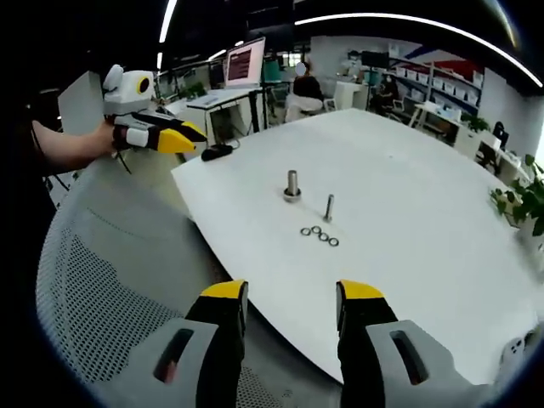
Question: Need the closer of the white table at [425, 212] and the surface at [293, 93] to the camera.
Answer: white table at [425, 212]

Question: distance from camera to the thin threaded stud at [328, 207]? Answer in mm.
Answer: 311

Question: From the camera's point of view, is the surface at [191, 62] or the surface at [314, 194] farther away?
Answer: surface at [191, 62]

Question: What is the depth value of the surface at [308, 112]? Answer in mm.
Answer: 2242

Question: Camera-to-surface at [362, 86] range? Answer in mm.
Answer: 2811

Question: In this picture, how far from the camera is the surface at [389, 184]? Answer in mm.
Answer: 405

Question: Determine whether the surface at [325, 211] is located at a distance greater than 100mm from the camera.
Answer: Yes.

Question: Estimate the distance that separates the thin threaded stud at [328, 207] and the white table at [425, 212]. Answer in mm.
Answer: 251

